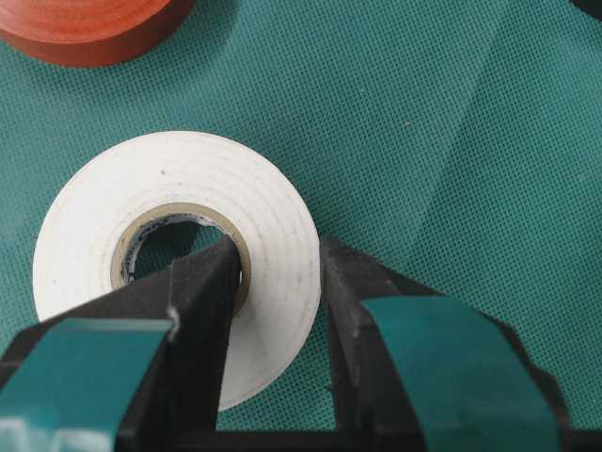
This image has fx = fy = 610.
Input: Can you estimate how far pixel <469, 425> is from pixel <432, 376>? In centimeters, please.
Output: distance from pixel <432, 376> to pixel <469, 425> is roughly 0.8cm
Input: Depth estimate for pixel <432, 376>, please. In centimeters, please.
Output: The estimated depth of pixel <432, 376> from the camera is 7.9cm.
Input: Pixel <569, 206>: more than 10cm from the lens or not? Write 1 for yes and 0 for no.
Output: 1
Input: Give me the range from the camera to pixel <68, 15>. In centimeters, please.
Output: The depth of pixel <68, 15> is 16.8cm.
Input: For this image, determine the depth of pixel <561, 314>. In centimeters, please.
Output: The range from the camera to pixel <561, 314> is 19.2cm.
Input: Looking at this photo, what's the depth of pixel <586, 271>? In centimeters, please.
Output: The estimated depth of pixel <586, 271> from the camera is 19.4cm.
Input: hey which is further back, pixel <469, 425> or pixel <213, 365>
Output: Between pixel <469, 425> and pixel <213, 365>, the one lying at greater depth is pixel <213, 365>.
